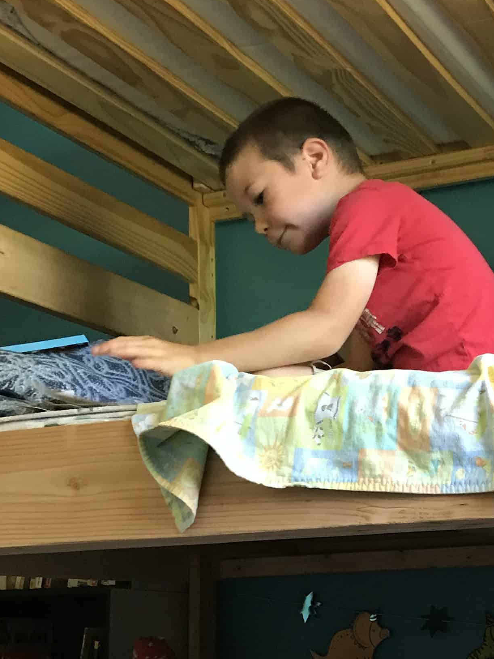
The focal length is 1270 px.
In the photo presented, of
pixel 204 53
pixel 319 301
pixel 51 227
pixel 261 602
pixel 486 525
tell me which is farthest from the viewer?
pixel 51 227

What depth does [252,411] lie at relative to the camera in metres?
1.24

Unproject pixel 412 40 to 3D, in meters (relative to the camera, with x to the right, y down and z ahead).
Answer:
(0.24, -0.41, 1.82)

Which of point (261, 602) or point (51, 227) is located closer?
point (261, 602)

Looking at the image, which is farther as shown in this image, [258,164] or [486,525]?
[258,164]

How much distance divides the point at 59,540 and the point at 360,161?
945 millimetres

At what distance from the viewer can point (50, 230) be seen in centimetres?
271

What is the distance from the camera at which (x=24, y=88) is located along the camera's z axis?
2.07 m

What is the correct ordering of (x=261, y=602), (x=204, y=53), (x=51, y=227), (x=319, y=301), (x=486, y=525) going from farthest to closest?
(x=51, y=227)
(x=261, y=602)
(x=204, y=53)
(x=319, y=301)
(x=486, y=525)

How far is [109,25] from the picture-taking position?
1.86 meters

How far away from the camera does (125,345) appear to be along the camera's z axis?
4.87 feet

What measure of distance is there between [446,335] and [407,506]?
1.43 feet

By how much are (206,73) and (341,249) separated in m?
0.57

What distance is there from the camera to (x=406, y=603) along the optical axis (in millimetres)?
2124

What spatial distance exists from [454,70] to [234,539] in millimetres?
940

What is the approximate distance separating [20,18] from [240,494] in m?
0.91

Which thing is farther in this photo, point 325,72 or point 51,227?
point 51,227

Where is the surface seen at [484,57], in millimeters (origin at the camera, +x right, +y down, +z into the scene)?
(352, -401, 1897)

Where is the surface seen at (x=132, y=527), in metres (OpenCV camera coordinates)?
(-0.12, 0.20, 1.31)

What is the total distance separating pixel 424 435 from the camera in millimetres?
1153

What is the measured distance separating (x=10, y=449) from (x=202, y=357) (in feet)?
0.80

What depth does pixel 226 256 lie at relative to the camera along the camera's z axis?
8.06 ft

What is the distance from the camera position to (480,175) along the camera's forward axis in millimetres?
2197
